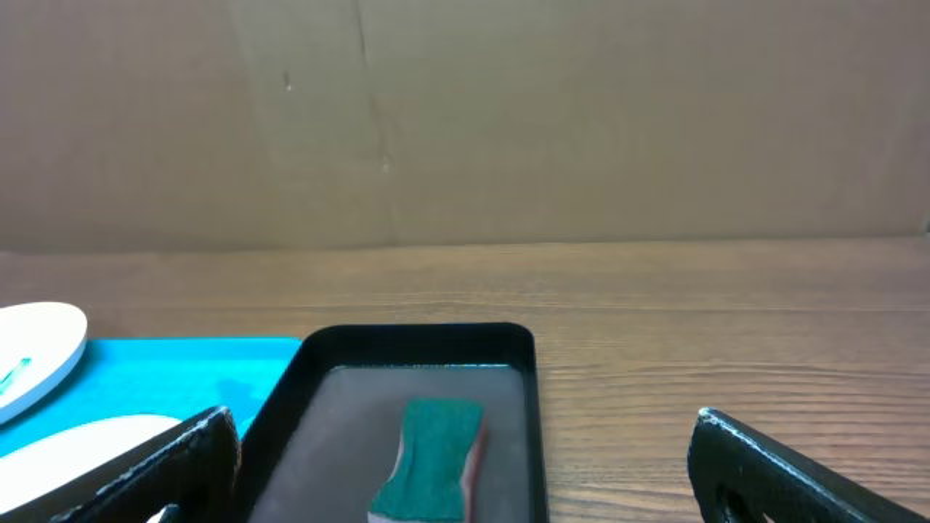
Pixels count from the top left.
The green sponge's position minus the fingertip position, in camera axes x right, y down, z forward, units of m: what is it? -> -0.020, 0.097, 0.168
